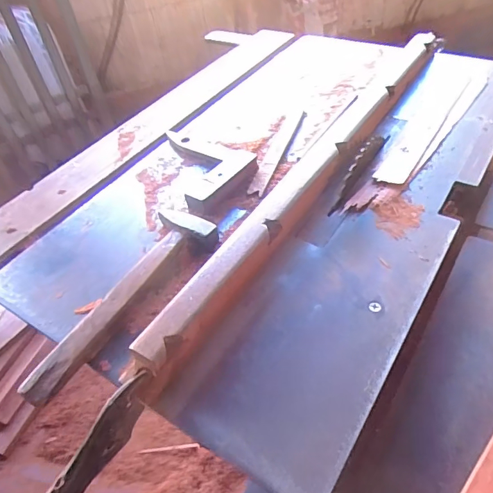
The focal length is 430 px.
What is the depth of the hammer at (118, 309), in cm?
52.5
